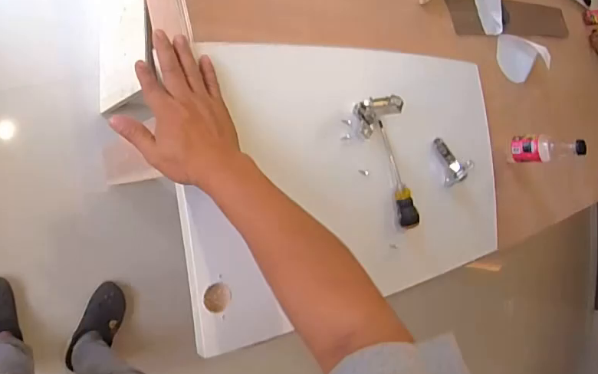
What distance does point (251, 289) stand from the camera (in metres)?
0.539

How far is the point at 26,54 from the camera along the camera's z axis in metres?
1.093

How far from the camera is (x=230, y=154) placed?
0.471 metres

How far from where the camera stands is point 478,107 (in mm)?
879

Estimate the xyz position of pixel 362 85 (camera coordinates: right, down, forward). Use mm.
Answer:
(98, -145, 674)

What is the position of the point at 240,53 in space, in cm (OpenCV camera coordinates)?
(-6.1, -16.0, 55.2)

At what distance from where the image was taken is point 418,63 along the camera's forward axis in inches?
30.39

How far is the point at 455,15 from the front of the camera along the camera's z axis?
0.911 meters

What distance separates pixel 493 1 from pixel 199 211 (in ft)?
2.995

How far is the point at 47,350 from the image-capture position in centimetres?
107.5

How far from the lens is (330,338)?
36.2cm

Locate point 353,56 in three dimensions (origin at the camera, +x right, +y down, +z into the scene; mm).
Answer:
(89, -187, 671)

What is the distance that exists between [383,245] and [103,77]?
2.892ft

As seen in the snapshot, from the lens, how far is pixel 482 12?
3.207ft

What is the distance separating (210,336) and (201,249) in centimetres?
10.3
